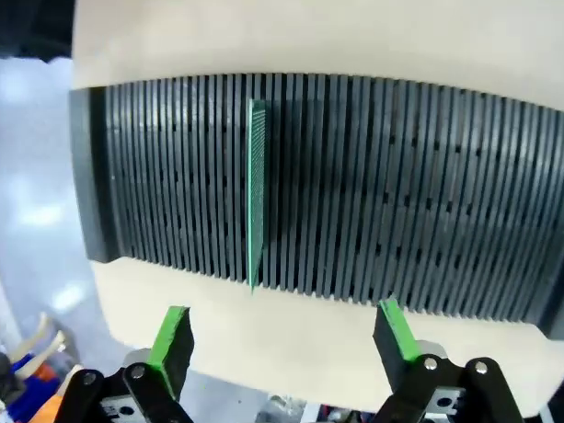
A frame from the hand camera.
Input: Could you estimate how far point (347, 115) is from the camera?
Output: 224 mm
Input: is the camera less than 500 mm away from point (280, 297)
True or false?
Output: True
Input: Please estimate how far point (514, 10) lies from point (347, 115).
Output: 166 mm
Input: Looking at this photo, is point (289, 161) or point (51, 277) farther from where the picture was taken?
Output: Point (51, 277)
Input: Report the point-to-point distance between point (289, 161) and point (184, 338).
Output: 156 mm
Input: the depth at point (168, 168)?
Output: 275 mm
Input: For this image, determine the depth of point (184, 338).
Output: 123 mm
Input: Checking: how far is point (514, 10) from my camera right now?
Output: 177 mm
